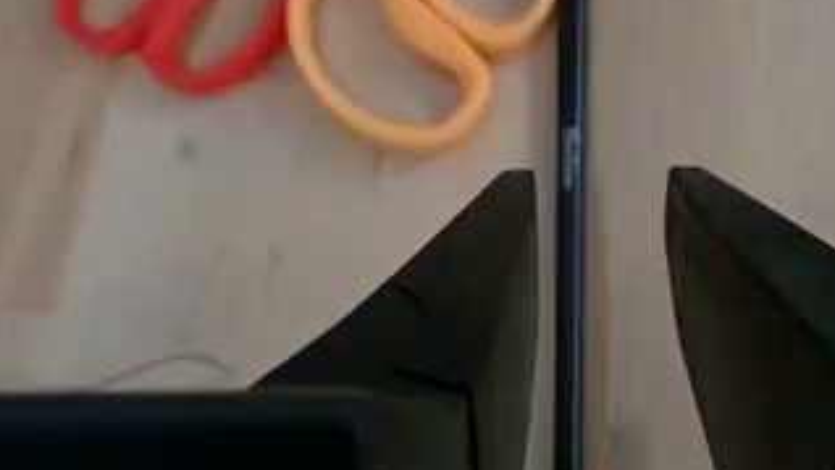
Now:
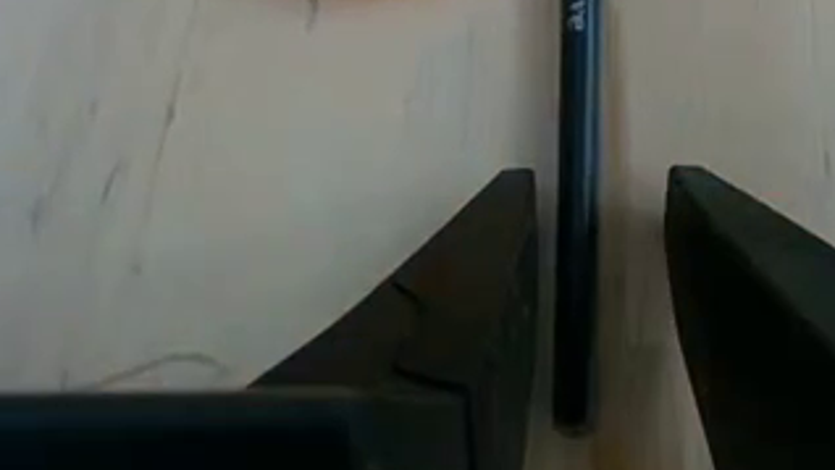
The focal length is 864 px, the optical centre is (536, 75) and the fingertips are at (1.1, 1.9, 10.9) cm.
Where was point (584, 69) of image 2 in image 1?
[573, 223]
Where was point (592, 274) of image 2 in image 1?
[581, 371]
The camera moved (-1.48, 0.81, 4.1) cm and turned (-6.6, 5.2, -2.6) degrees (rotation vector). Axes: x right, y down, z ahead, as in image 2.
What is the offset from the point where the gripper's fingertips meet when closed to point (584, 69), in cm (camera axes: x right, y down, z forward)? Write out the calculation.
In image 1: (573, 223)
Lens distortion: small
Without the rotation = (573, 223) rotated by (6.6, -5.2, 2.6) degrees = (490, 122)
Parallax in x = 490 − 584 = -94 px
Pixels from centre = 490 − 536 = -46 px
Depth = (focal length × move right − pixels from centre × move ahead) / parallax = (864 × (-1.48) − (-46) × 4.1) / (-94) = (-1278.72 − (-188.6)) / (-94) = -1090.12 / (-94) = 11.6 cm
Right of the camera = (x − centre x) × depth / focal length = (584 − 536) × 11.6 / 864 = 0.6 cm
Down from the camera = (y − centre y) × depth / focal length = (69 − 75) × 11.6 / 864 = -0.1 cm
Offset = (right, down, depth) − fingertips = (0.6, -0.1, 11.6) − (1.1, 1.9, 10.9) = (-0.5, -2.0, 0.7) cm
Would the fingertips close on that exact spot? maybe
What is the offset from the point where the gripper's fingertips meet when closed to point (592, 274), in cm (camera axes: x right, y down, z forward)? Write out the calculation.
In image 1: (581, 371)
Lens distortion: small
Without the rotation = (581, 371) rotated by (6.6, -5.2, 2.6) degrees = (491, 263)
Parallax in x = 491 − 592 = -101 px
Pixels from centre = 491 − 536 = -45 px
Depth = (focal length × move right − pixels from centre × move ahead) / parallax = (864 × (-1.48) − (-45) × 4.1) / (-101) = (-1278.72 − (-184.5)) / (-101) = -1094.22 / (-101) = 10.8 cm
Right of the camera = (x − centre x) × depth / focal length = (592 − 536) × 10.8 / 864 = 0.7 cm
Down from the camera = (y − centre y) × depth / focal length = (274 − 75) × 10.8 / 864 = 2.5 cm
Offset = (right, down, depth) − fingertips = (0.7, 2.5, 10.8) − (1.1, 1.9, 10.9) = (-0.4, 0.6, -0.1) cm
Would the fingertips close on that exact spot? yes
